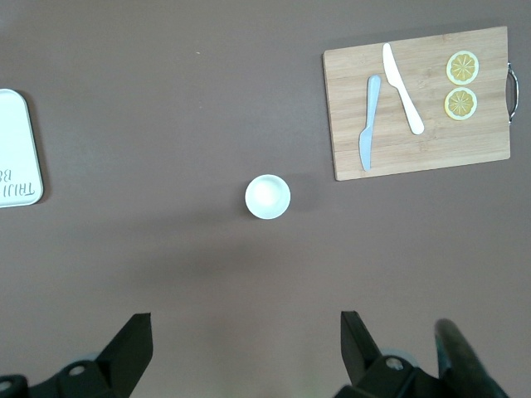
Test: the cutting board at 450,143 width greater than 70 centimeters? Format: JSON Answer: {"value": false}
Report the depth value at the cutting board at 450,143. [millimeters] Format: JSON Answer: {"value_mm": 604}
